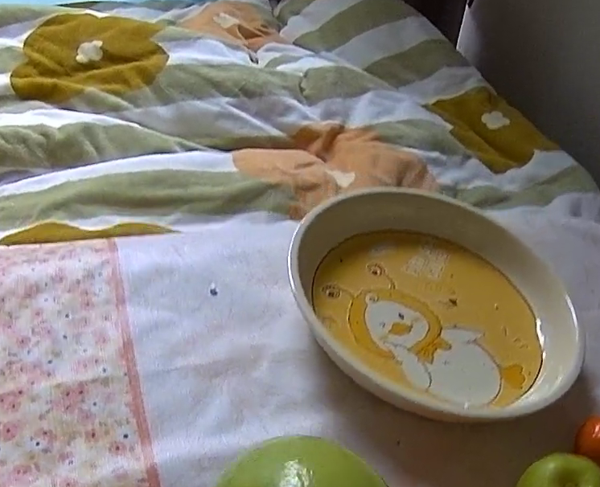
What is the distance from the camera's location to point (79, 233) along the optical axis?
0.65 metres

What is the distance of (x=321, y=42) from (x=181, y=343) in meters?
0.97

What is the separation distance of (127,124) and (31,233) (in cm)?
23.1

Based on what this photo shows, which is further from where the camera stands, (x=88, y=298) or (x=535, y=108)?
(x=535, y=108)

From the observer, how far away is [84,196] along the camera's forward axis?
70.1 cm

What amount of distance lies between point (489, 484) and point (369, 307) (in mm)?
135

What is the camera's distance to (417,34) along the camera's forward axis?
45.24 inches

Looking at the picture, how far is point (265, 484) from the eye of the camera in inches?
4.76

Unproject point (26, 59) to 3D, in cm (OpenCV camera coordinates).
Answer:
(-45.0, -33.0, 90.6)

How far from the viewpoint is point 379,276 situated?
15.98 inches

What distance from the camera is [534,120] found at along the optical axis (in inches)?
51.33

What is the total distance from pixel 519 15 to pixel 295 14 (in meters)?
0.53

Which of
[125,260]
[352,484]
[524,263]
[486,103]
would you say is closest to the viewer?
[352,484]

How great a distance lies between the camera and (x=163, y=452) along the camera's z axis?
284mm

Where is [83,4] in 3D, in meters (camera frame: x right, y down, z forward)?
(-0.463, -0.547, 1.190)

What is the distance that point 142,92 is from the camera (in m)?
0.86

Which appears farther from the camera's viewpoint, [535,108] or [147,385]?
[535,108]
